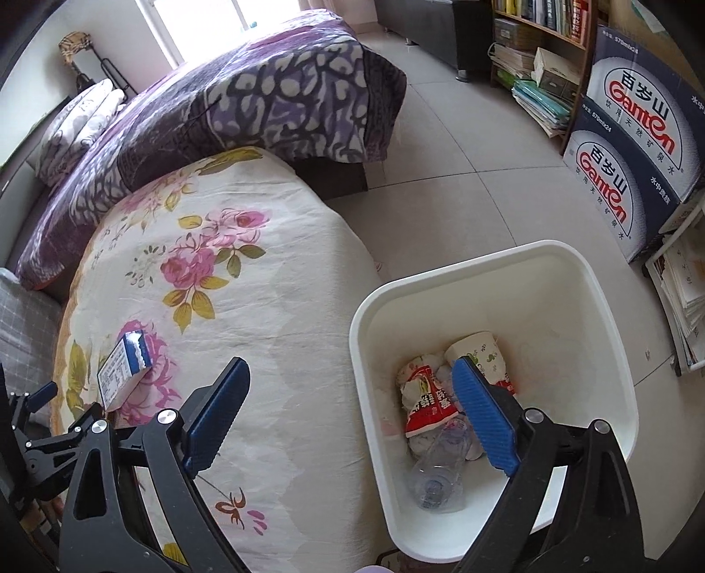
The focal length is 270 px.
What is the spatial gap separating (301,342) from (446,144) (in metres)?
0.685

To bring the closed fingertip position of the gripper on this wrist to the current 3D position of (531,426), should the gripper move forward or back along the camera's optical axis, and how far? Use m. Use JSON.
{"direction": "back", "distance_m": 0.067}

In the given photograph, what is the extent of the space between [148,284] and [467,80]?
1250mm

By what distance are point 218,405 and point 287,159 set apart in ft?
1.527

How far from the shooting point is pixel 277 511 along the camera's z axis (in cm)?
14.8

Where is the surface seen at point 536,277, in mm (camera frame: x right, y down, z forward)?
(175, -10, 216)

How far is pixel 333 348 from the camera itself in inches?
7.80

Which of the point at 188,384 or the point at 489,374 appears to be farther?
the point at 489,374

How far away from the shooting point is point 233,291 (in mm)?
236

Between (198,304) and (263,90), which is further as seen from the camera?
(263,90)

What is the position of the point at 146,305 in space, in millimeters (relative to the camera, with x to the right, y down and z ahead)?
(-250, 22, 259)

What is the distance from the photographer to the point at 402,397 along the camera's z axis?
1.174 ft

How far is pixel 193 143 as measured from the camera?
15.03 inches

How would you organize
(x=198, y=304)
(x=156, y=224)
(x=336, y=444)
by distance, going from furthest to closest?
(x=156, y=224) > (x=198, y=304) > (x=336, y=444)

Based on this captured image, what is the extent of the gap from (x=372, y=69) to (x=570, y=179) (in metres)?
0.593

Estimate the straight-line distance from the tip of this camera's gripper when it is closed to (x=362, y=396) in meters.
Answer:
0.058

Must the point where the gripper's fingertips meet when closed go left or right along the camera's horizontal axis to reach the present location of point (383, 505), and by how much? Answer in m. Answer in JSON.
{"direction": "right", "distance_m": 0.019}

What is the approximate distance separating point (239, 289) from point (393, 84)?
1.426ft

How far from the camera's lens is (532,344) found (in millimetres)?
293

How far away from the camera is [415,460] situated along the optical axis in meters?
0.332

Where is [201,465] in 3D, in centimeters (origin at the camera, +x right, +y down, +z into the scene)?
(-4.8, 5.6, 6.2)

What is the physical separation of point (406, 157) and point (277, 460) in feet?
2.290

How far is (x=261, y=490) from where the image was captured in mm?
158

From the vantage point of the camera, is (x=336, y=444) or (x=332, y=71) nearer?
(x=336, y=444)

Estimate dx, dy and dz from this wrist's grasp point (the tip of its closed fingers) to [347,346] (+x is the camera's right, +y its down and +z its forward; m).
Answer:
(-0.005, 0.007, 0.069)

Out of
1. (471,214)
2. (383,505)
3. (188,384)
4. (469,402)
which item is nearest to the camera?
(469,402)

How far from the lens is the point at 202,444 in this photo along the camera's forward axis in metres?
0.066
